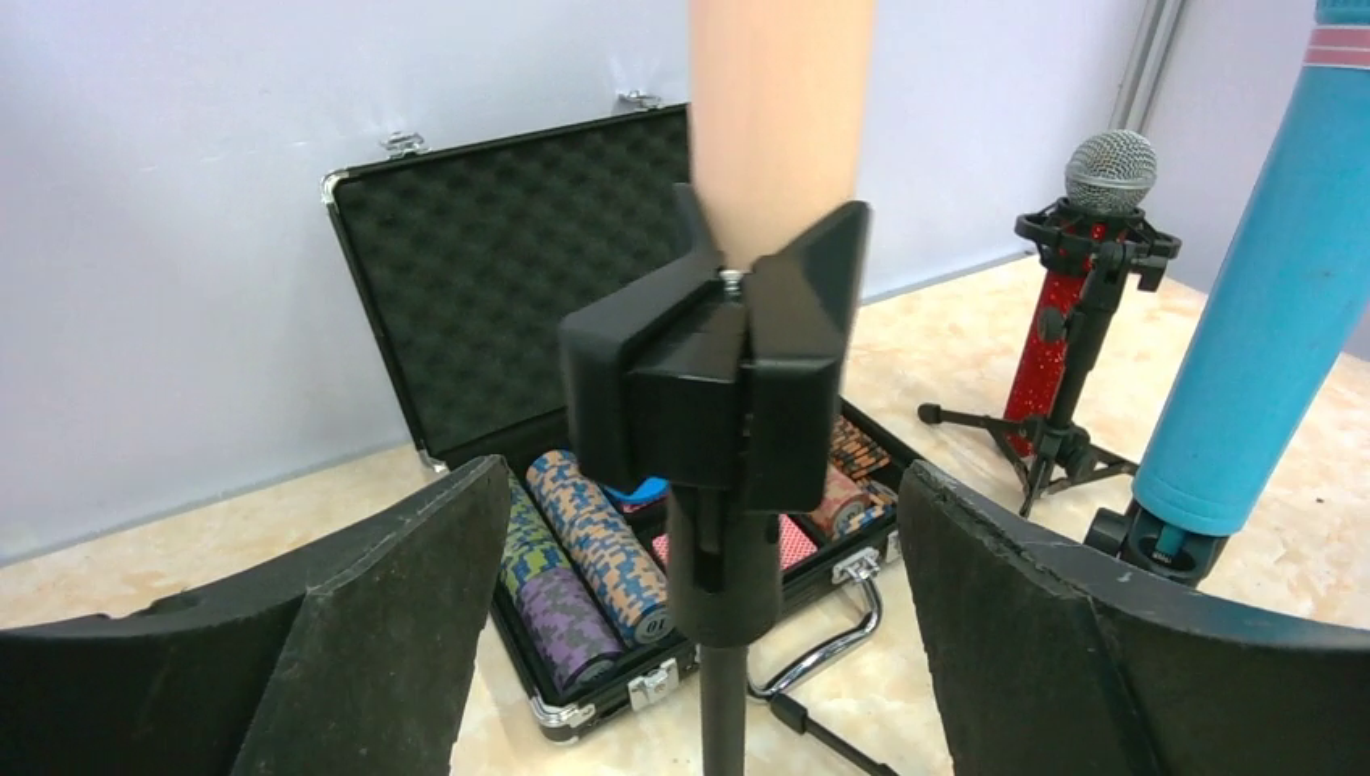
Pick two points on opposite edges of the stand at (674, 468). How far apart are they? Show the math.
Real size: about 3.5 cm
Edges: (576, 450), (820, 495)
Size in pixels = sqrt((820 - 576)^2 + (495 - 450)^2) = 248 px
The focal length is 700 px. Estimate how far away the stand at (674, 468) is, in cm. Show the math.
Distance = focal length * real size / size in pixels = 700 * 3.5 / 248 = 9.9 cm
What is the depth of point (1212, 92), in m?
0.736
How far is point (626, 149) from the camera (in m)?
0.529
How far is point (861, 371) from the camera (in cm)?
63.6
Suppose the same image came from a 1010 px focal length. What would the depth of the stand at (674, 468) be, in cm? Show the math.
Distance = focal length * real size / size in pixels = 1010 * 3.5 / 248 = 14.3 cm
